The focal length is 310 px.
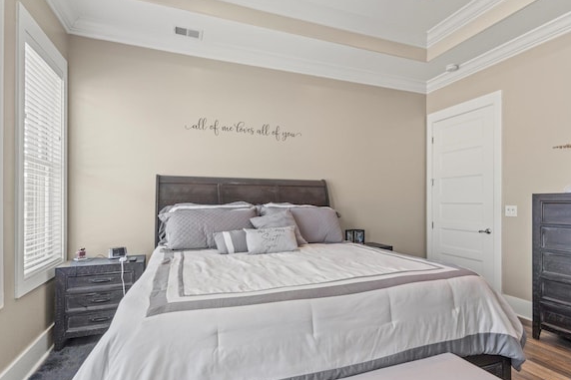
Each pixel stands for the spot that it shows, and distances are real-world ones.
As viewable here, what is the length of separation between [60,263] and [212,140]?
181 centimetres

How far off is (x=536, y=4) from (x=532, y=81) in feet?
2.61

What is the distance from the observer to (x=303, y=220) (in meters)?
3.09

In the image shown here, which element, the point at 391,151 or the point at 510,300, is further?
the point at 391,151

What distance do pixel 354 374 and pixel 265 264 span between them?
85 centimetres

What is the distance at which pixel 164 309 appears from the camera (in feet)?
3.99

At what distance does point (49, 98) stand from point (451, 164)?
439 cm

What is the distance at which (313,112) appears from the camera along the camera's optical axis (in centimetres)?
384

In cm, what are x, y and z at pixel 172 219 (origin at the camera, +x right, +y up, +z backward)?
(-100, -26, -273)

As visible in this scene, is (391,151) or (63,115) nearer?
(63,115)

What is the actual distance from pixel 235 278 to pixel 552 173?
125 inches

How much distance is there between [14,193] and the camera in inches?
77.8

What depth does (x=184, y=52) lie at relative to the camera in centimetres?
329

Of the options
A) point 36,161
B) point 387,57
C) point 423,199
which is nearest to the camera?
point 36,161

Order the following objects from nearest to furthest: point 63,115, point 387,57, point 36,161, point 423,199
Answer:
point 36,161, point 63,115, point 387,57, point 423,199

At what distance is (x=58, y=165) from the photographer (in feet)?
9.01

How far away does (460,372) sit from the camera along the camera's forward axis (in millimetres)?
1409

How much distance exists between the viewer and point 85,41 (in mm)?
2995

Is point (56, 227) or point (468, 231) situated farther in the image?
point (468, 231)

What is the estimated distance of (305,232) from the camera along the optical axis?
10.0ft

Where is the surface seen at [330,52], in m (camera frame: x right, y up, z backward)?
(0.51, 1.56, -3.52)

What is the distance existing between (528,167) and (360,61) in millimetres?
2134

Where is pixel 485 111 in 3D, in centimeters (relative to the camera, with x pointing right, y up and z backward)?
(232, 91, -360)
